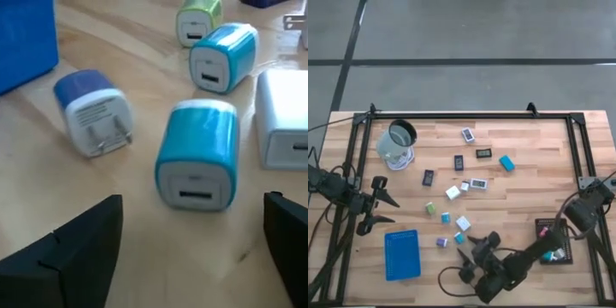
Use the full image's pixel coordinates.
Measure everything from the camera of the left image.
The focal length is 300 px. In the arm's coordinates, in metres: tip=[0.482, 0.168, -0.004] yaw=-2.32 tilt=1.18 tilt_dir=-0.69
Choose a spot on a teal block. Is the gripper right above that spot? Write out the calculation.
Teal block: pixel (196, 154)
Spot straight below the gripper: (200, 210)
Error right in the picture ≈ 0.001 m
Error up in the picture ≈ 0.006 m
Picture right, in the arm's axes = (cos(yaw), sin(yaw)) = (cos(-2.32), sin(-2.32)) = (-0.681, -0.732)
Picture up, in the arm's axes = (-sin(yaw), cos(yaw)) = (0.732, -0.681)
Move = error right · picture right + error up · picture up = 0.001 · (-0.681, -0.732) + 0.006 · (0.732, -0.681) = (0.004, -0.005) m
New position = tip + move = (0.482, 0.168) + (0.004, -0.005) = (0.486, 0.163) m
Distance to move = √(0.004² + (-0.005)²) = 0.006 m
Lined up (within 0.02 m)? 0.006 < 0.02, so yes
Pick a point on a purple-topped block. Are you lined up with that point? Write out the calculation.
Purple-topped block: pixel (93, 107)
Spot straight below the gripper: (200, 210)
Error right in the picture ≈ -0.042 m
Error up in the picture ≈ 0.043 m
Picture right, in the arm's axes = (cos(yaw), sin(yaw)) = (cos(-2.32), sin(-2.32)) = (-0.681, -0.732)
Picture up, in the arm's axes = (-sin(yaw), cos(yaw)) = (0.732, -0.681)
Move = error right · picture right + error up · picture up = -0.042 · (-0.681, -0.732) + 0.043 · (0.732, -0.681) = (0.060, 0.001) m
New position = tip + move = (0.482, 0.168) + (0.060, 0.001) = (0.542, 0.169) m
Distance to move = √(0.060² + 0.001²) = 0.060 m
Lined up (within 0.02 m)? 0.060 ≥ 0.02, so no
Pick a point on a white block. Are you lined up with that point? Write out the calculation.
White block: pixel (304, 117)
Spot straight below the gripper: (200, 210)
Error right in the picture ≈ 0.045 m
Error up in the picture ≈ 0.030 m
Picture right, in the arm's axes = (cos(yaw), sin(yaw)) = (cos(-2.32), sin(-2.32)) = (-0.681, -0.732)
Picture up, in the arm's axes = (-sin(yaw), cos(yaw)) = (0.732, -0.681)
Move = error right · picture right + error up · picture up = 0.045 · (-0.681, -0.732) + 0.030 · (0.732, -0.681) = (-0.009, -0.053) m
New position = tip + move = (0.482, 0.168) + (-0.009, -0.053) = (0.473, 0.115) m
Distance to move = √((-0.009)² + (-0.053)²) = 0.054 m
Lined up (within 0.02 m)? 0.054 ≥ 0.02, so no
